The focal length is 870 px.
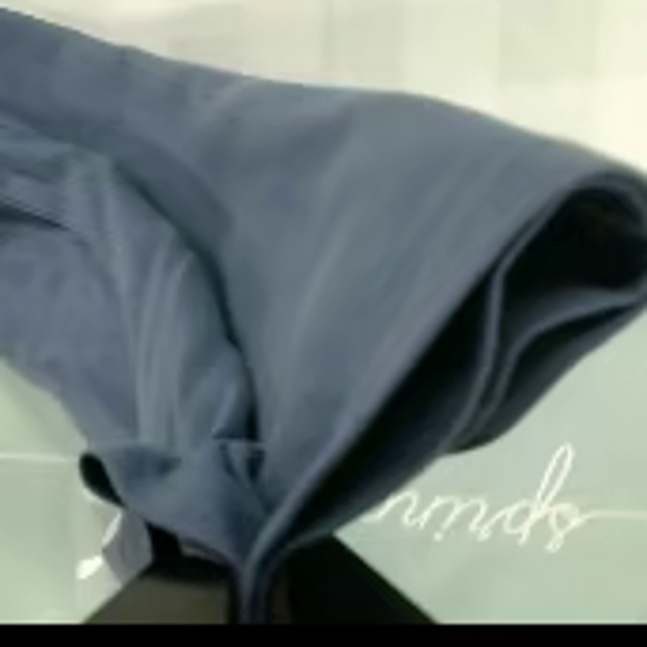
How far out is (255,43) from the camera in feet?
1.344

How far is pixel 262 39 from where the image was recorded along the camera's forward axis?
408 mm

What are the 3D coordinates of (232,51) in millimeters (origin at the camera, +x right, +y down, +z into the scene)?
(-43, -129, 414)

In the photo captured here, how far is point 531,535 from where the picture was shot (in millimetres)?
376

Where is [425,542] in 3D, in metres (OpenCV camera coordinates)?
(0.046, 0.099, 0.392)

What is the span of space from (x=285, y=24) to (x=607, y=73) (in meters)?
0.142

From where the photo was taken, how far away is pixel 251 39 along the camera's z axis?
41.0 cm

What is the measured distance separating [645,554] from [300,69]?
0.255 metres

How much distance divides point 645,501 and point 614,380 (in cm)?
5.0

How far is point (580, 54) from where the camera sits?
1.167ft

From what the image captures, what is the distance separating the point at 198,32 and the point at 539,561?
0.948 feet

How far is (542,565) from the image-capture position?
1.227 ft

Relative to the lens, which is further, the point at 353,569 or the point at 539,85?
the point at 539,85

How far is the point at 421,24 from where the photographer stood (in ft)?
1.241

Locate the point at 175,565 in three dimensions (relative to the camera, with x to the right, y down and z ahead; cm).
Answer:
(-2.6, 4.3, 14.9)

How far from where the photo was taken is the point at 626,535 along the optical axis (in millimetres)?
361

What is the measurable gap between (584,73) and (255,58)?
147 millimetres

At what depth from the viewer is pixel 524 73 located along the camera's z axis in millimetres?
364

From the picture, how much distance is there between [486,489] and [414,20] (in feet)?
0.669

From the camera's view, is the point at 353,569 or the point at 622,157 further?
the point at 622,157
